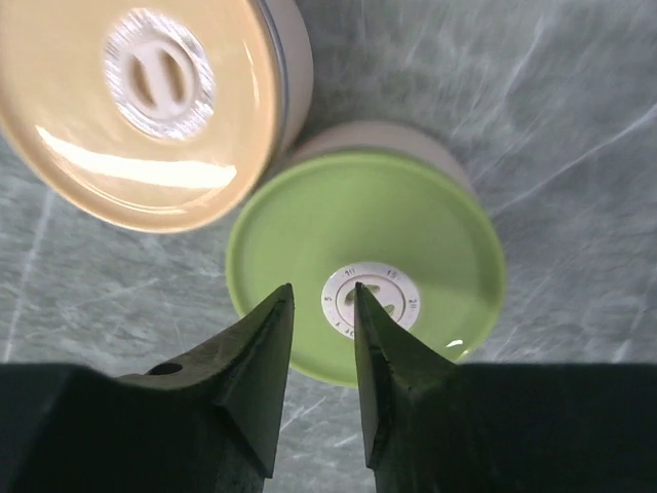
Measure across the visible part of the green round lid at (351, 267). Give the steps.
True span ≈ 11.2 cm
Endpoints: (231, 298), (494, 231)
Span in pixels = √((494 - 231)² + (298 - 231)²) = 271 px
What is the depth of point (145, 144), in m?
0.156
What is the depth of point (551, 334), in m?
0.251
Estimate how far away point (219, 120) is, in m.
0.147
